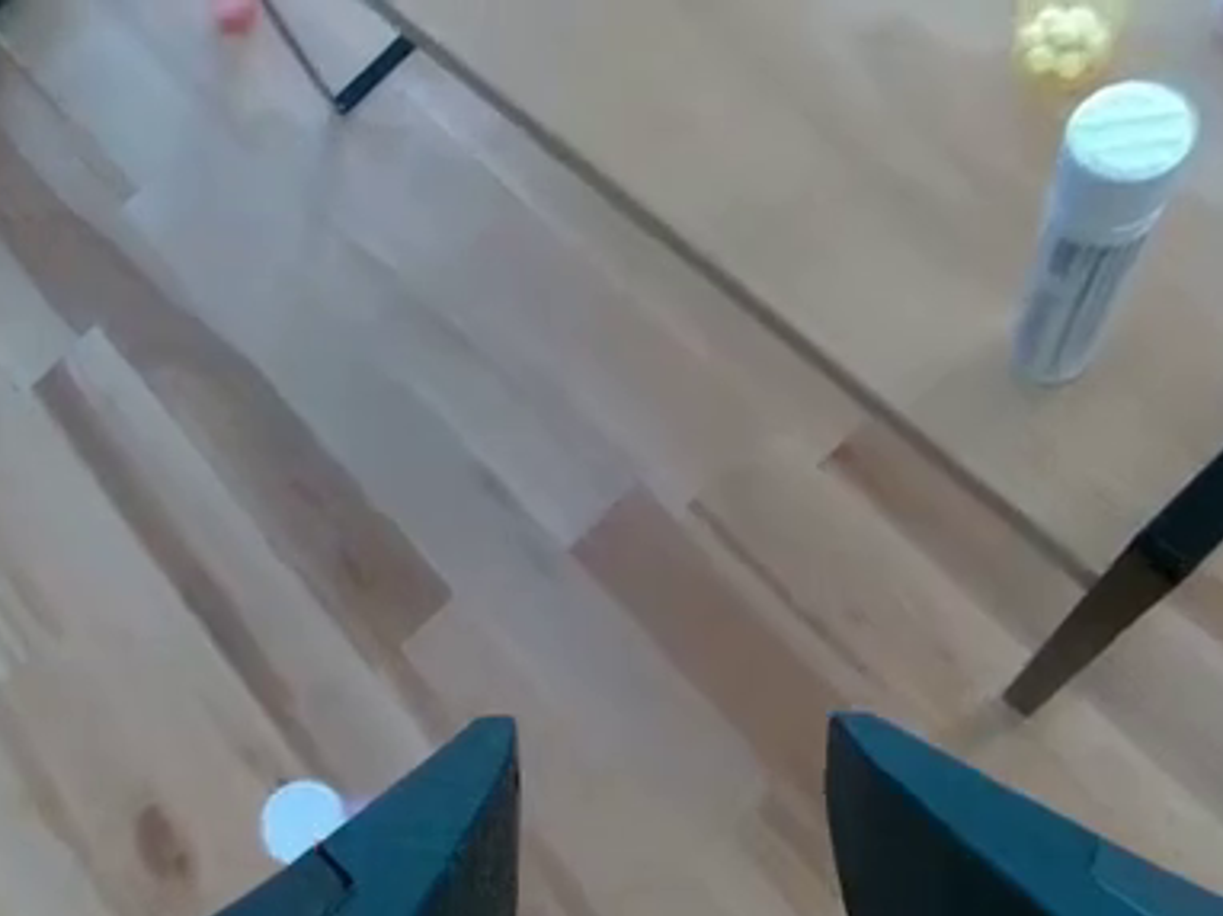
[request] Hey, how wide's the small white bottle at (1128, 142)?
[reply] Approximately 1.7 cm
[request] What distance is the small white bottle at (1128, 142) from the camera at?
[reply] Approximately 16.1 cm
